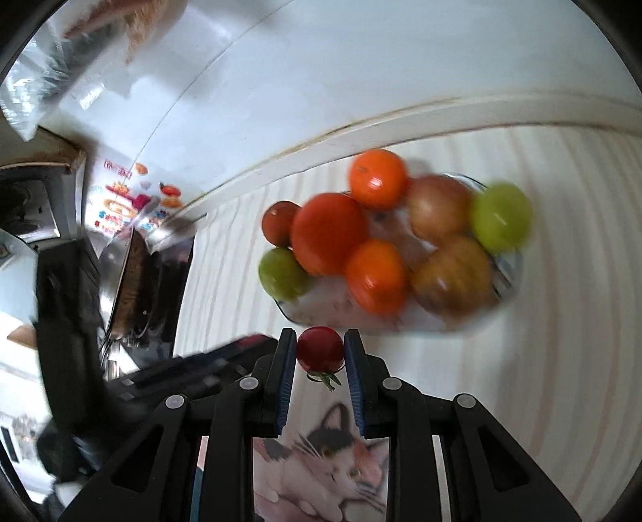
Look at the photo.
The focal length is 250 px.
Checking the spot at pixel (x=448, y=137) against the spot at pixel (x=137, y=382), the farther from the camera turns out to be the spot at pixel (x=448, y=137).
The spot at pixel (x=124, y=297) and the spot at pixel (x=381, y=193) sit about 0.53 m from each other.
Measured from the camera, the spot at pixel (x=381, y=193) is 0.21 m away.
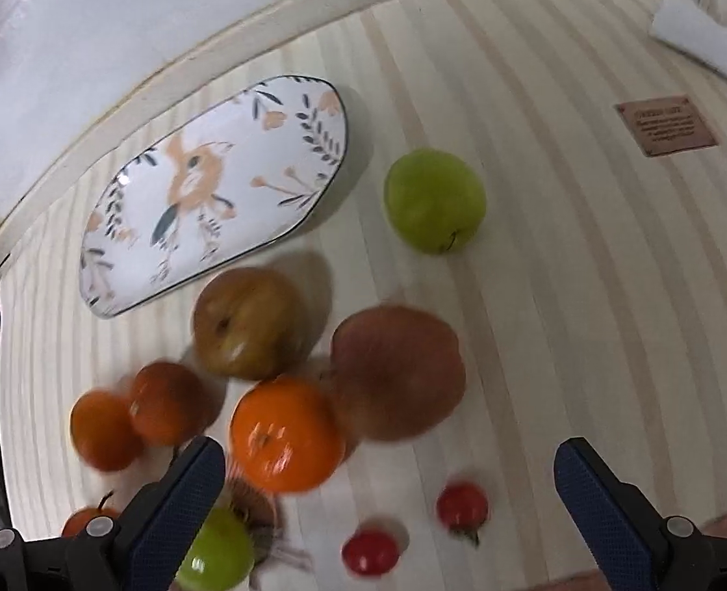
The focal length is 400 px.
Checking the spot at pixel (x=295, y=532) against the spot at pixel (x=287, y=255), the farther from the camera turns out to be the spot at pixel (x=287, y=255).
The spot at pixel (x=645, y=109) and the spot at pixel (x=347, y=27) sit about 0.27 m from each other.
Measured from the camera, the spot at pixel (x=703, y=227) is 0.18 m away.
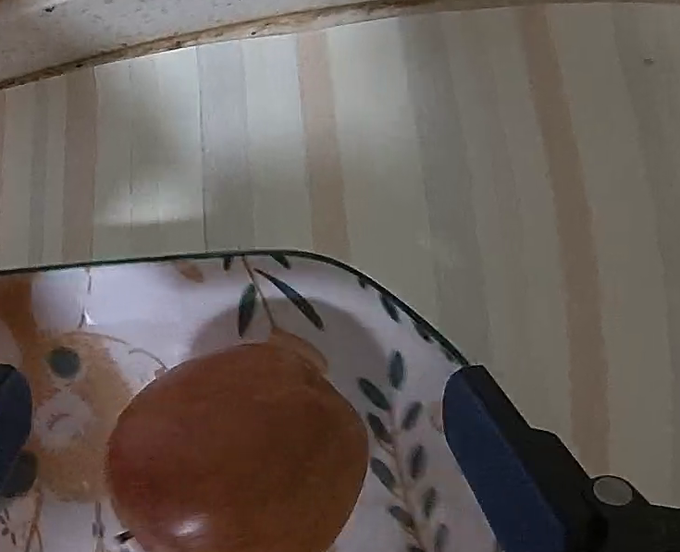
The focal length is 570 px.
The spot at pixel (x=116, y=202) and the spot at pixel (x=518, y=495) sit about 0.17 m from each other.
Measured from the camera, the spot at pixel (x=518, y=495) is 0.08 m away.
